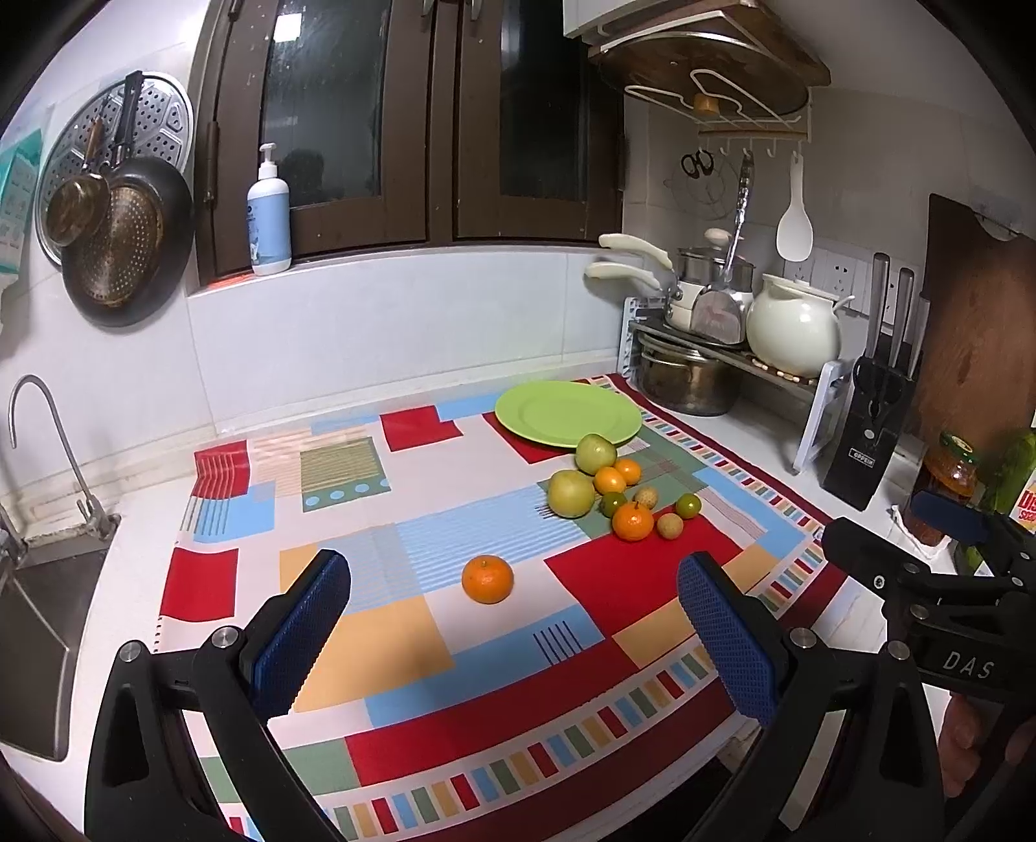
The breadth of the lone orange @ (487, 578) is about 43 mm.
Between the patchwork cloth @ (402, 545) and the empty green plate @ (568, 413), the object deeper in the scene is the empty green plate.
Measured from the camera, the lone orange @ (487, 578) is 300 mm away.
